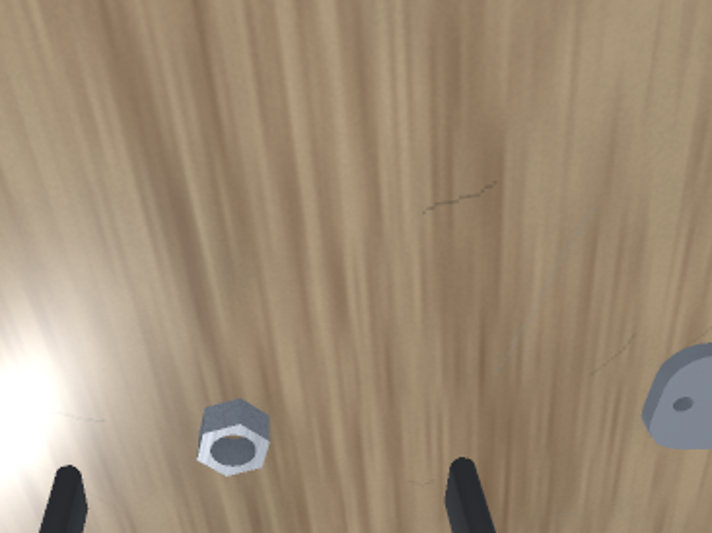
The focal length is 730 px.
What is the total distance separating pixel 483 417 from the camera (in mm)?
157

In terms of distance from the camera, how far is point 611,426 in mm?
163

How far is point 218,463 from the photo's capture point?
0.478 feet

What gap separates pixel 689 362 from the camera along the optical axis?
149 mm

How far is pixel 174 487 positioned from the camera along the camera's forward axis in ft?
0.521

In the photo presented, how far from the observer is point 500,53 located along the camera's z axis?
4.31 inches

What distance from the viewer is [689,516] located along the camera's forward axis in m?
0.184

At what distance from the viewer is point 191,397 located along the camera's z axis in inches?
5.67

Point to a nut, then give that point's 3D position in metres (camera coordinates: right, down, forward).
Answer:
[234,448], at (-0.025, 0.036, 0.150)
